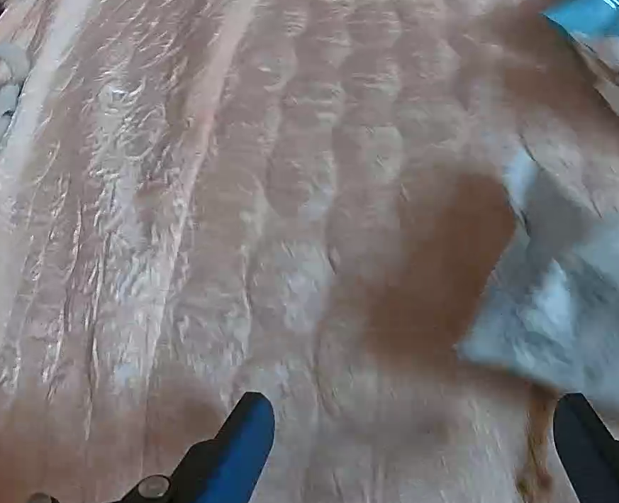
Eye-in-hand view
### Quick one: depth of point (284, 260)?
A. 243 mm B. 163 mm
B.

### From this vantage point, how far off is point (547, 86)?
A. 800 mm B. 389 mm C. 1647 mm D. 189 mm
D.

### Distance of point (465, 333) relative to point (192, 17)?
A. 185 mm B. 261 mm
B.

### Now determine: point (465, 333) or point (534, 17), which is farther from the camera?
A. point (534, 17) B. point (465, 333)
A.

